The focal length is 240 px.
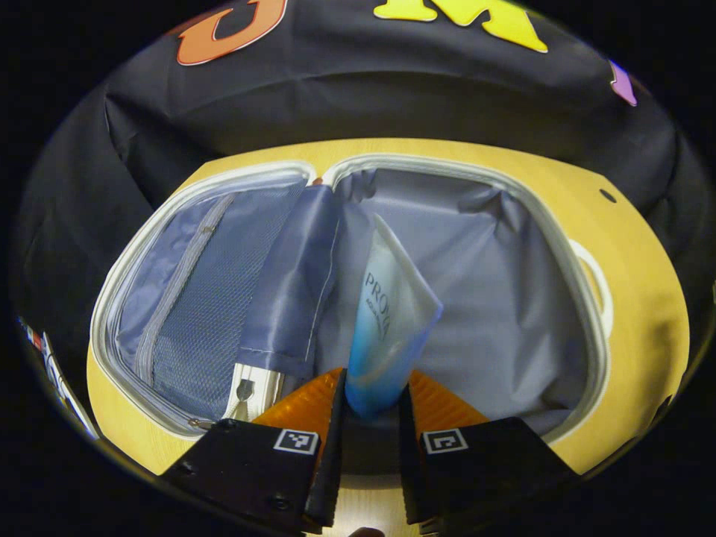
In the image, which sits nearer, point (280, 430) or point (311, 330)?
point (280, 430)

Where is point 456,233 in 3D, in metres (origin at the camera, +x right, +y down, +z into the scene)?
(0.100, -0.042, 0.226)

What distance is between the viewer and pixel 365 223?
23.5 cm

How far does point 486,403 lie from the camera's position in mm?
128

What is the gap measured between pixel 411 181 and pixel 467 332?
17.6cm

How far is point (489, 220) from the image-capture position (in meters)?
0.229

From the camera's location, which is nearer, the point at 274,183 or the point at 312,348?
the point at 312,348

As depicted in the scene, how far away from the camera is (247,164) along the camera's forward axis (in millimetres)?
394

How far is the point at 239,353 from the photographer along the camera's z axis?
0.339ft

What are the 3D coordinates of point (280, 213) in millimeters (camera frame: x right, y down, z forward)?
(-72, -57, 205)

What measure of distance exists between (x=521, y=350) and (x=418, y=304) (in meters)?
0.147

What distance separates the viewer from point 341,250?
0.690 ft

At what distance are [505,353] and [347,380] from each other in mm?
128

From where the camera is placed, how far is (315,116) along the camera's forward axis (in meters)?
0.368

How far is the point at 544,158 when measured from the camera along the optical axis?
37.7 centimetres

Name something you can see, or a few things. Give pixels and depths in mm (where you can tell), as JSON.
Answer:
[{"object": "open suitcase", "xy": [576, 246]}, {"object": "skin care tube", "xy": [388, 320], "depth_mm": 85}]

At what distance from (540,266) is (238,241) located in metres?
0.268

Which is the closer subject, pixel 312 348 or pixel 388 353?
pixel 388 353
